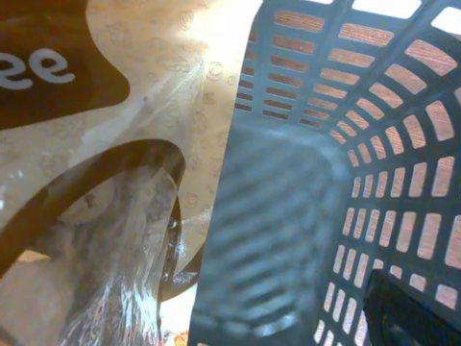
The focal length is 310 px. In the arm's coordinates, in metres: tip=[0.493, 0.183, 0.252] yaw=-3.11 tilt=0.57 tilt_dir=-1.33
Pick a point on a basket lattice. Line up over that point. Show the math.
Basket lattice: at (400, 145)
Spot straight below the gripper: (236, 234)
Gap right in the image ≈ 0.118 m
Gap up in the image ≈ 0.068 m
Image right, in the arm's axes = (cos(yaw), sin(yaw)) = (cos(-3.11), sin(-3.11)) = (-1.000, -0.032)
Image up, in the arm's axes = (-sin(yaw), cos(yaw)) = (0.032, -1.000)
Move = gap right · image right + gap up · image up = 0.118 · (-1.000, -0.032) + 0.068 · (0.032, -1.000) = (-0.116, -0.072) m
Target = tip + move = (0.493, 0.183) + (-0.116, -0.072) = (0.377, 0.111) m
Length of the move = √((-0.116)² + (-0.072)²) = 0.137 m
Lined up before moving (within 0.02 m)? 0.137 ≥ 0.02, so no
